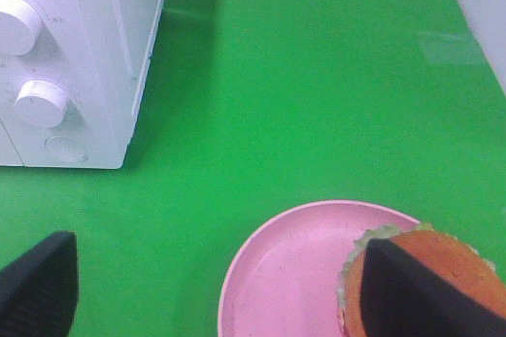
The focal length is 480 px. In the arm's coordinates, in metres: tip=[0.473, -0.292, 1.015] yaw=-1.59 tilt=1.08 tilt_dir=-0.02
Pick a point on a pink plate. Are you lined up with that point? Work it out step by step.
Pink plate: pixel (292, 296)
Going straight down, the gripper lands: below the image
Gap right in the image ≈ 0.062 m
Gap up in the image ≈ 0.102 m
Image right, in the arm's axes = (cos(yaw), sin(yaw)) = (cos(-1.59), sin(-1.59)) = (-0.019, -1.000)
Image up, in the arm's axes = (-sin(yaw), cos(yaw)) = (1.000, -0.019)
Move = gap right × image right + gap up × image up = 0.062 × (-0.019, -1.000) + 0.102 × (1.000, -0.019) = (0.101, -0.064) m
New position = tip + move = (0.473, -0.292) + (0.101, -0.064) = (0.574, -0.356) m
Length of the move = √(0.101² + (-0.064)²) = 0.120 m
Lined up (within 0.02 m)? 0.120 ≥ 0.02, so no
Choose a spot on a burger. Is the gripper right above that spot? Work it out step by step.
Burger: pixel (457, 262)
Going straight down, the gripper lands: below the image
Gap right in the image ≈ 0.144 m
Gap up in the image ≈ 0.080 m
Image right, in the arm's axes = (cos(yaw), sin(yaw)) = (cos(-1.59), sin(-1.59)) = (-0.019, -1.000)
Image up, in the arm's axes = (-sin(yaw), cos(yaw)) = (1.000, -0.019)
Move = gap right × image right + gap up × image up = 0.144 × (-0.019, -1.000) + 0.080 × (1.000, -0.019) = (0.077, -0.146) m
New position = tip + move = (0.473, -0.292) + (0.077, -0.146) = (0.550, -0.438) m
Length of the move = √(0.077² + (-0.146)²) = 0.165 m
Lined up (within 0.02 m)? 0.165 ≥ 0.02, so no
